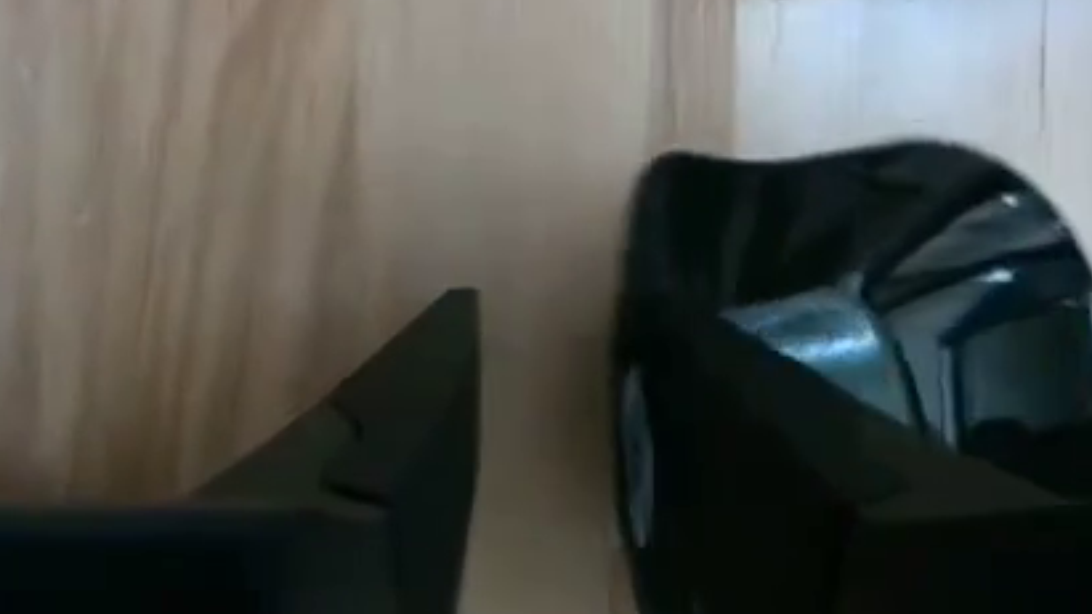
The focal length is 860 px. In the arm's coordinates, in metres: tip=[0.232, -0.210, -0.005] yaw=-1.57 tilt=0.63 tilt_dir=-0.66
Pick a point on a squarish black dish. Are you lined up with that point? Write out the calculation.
Squarish black dish: at (880, 336)
Spot straight below the gripper: (547, 332)
Offset right in the image ≈ 0.033 m
Offset up in the image ≈ 0.000 m
Image right, in the arm's axes = (cos(yaw), sin(yaw)) = (cos(-1.57), sin(-1.57)) = (0.001, -1.000)
Image up, in the arm's axes = (-sin(yaw), cos(yaw)) = (1.000, 0.001)
Move = offset right * image right + offset up * image up = 0.033 * (0.001, -1.000) + 0.000 * (1.000, 0.001) = (0.000, -0.033) m
New position = tip + move = (0.232, -0.210) + (0.000, -0.033) = (0.232, -0.243) m
Length of the move = sqrt(0.000^2 + (-0.033)^2) = 0.033 m
Lined up (within 0.02 m)? 0.033 >= 0.02, so no
